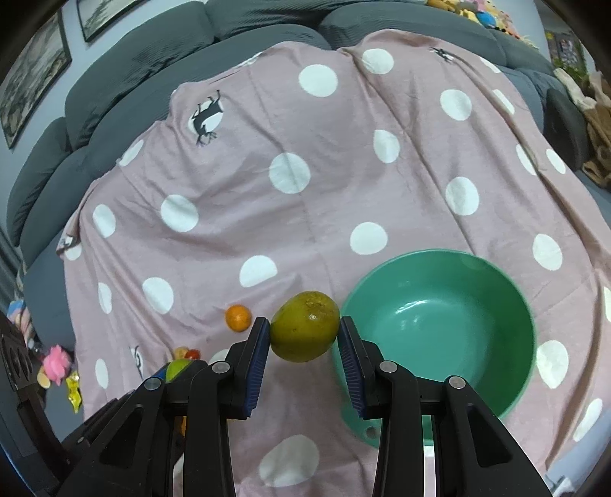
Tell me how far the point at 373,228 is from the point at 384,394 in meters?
0.370

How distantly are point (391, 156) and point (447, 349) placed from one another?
1.149 ft

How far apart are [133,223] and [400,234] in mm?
492

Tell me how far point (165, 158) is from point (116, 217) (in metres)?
0.157

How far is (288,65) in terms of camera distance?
30.1 centimetres

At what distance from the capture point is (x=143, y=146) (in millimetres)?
329

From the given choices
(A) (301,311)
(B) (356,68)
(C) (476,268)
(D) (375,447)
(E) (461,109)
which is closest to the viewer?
(A) (301,311)

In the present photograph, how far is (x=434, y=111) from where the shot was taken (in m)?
0.324

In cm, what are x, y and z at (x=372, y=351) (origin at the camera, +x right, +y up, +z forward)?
(2.8, -3.7, 8.9)

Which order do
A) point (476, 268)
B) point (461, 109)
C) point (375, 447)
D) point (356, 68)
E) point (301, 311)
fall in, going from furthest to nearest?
point (356, 68) → point (461, 109) → point (476, 268) → point (375, 447) → point (301, 311)

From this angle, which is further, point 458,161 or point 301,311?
point 458,161

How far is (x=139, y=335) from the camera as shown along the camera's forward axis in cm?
33.8

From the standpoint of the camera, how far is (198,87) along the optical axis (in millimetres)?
336

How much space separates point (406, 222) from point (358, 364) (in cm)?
36.5

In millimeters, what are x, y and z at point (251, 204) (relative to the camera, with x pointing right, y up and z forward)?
(-87, 95, 376)

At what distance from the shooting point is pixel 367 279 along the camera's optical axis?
248mm

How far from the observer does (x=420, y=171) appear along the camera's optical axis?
377 millimetres

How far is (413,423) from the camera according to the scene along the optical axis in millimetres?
50

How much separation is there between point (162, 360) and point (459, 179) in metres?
0.606

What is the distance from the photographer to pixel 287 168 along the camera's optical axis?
1.183 ft

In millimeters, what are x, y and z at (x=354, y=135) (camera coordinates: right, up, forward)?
(88, 222, 365)

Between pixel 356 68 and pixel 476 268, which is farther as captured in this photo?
pixel 356 68

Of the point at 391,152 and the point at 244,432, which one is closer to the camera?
the point at 244,432
